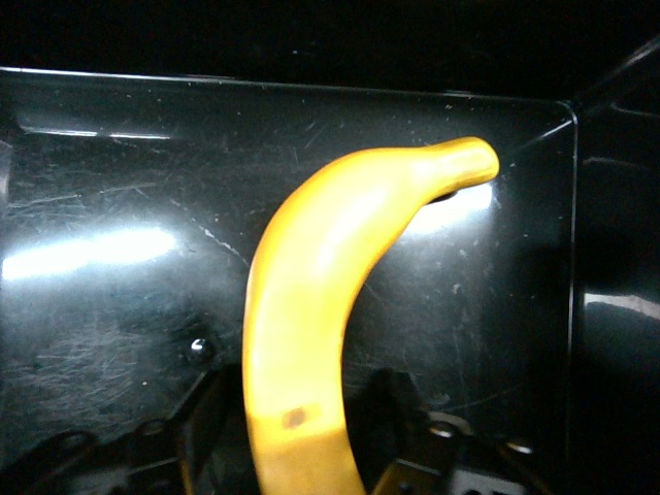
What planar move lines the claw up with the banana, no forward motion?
right 0.4 in; up 2.9 in
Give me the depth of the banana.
about 4.9 in
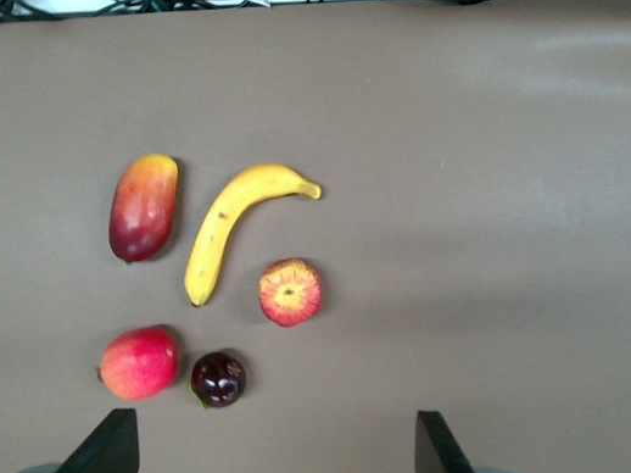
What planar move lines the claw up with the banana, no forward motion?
left 1.6 in; up 4.3 in
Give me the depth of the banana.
about 20.2 in
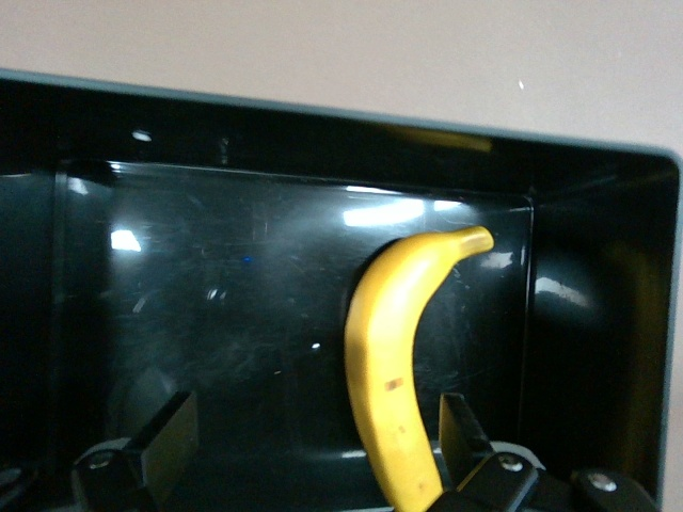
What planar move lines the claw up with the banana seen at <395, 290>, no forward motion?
right 1.5 in; up 1.5 in
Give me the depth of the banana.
about 9.2 in
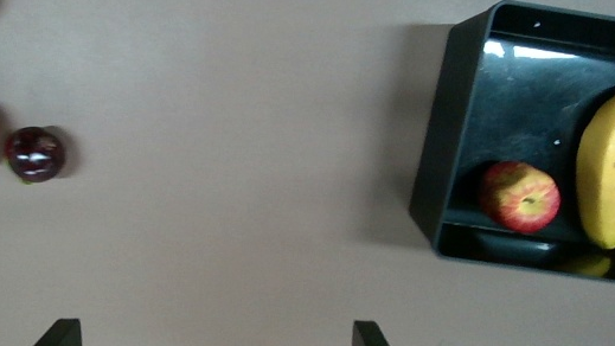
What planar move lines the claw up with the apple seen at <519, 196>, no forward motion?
right 11.4 in; up 0.4 in
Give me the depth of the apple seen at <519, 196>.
about 18.3 in
